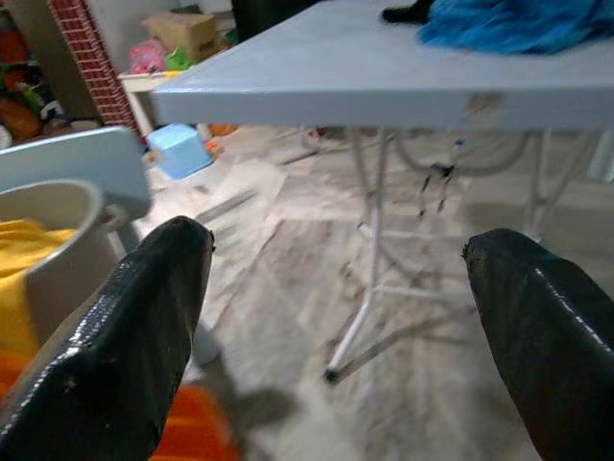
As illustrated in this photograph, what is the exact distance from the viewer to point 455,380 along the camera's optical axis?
2.957ft

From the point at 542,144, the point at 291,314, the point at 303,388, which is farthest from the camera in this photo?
the point at 291,314

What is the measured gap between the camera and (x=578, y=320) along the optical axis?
6.4 centimetres

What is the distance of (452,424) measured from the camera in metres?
0.836

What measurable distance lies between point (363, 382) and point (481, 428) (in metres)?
0.263

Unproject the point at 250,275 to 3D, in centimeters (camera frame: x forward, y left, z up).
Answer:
(127.0, 18.1, -14.9)

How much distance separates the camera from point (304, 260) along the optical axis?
128.8 centimetres

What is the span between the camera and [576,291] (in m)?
0.068

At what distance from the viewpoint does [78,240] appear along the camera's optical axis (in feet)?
1.754

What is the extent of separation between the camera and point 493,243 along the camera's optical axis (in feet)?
0.299

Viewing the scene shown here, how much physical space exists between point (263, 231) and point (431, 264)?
23.78 inches

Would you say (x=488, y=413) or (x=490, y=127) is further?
(x=488, y=413)

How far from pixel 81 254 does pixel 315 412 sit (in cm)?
61.3

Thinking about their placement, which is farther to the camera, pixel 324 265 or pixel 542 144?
pixel 324 265

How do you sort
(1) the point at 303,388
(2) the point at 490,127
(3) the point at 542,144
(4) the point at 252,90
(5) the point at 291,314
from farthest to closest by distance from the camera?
(5) the point at 291,314 → (1) the point at 303,388 → (3) the point at 542,144 → (4) the point at 252,90 → (2) the point at 490,127

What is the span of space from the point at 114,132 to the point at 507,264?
2.583ft

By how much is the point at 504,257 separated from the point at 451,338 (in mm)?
993

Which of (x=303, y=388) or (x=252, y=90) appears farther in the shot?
(x=303, y=388)

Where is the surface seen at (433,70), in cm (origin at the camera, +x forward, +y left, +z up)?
(42.1, -13.7, 17.2)

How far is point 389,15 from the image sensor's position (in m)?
0.638

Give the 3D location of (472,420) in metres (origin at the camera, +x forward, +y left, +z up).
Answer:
(0.838, -0.357, -0.410)

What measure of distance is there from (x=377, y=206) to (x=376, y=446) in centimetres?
51.5

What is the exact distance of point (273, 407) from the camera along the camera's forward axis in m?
0.907
